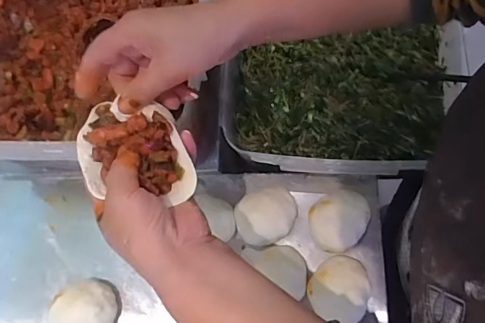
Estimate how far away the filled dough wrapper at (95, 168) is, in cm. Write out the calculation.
Endpoints: (77, 160), (193, 161)
Real size ≈ 9.3 cm
Apparent size = √((193 - 77)² + (161 - 160)²) = 116 px
Focal length ≈ 430 px
Distance = focal length × real size / apparent size = 430 × 9.3 / 116 = 34.5 cm
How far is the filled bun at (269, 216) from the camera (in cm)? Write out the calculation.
Endpoints: (234, 214), (297, 214)
Real size ≈ 7.8 cm
Apparent size = 297 - 234 = 63 px
Distance = focal length × real size / apparent size = 430 × 7.8 / 63 = 53.2 cm
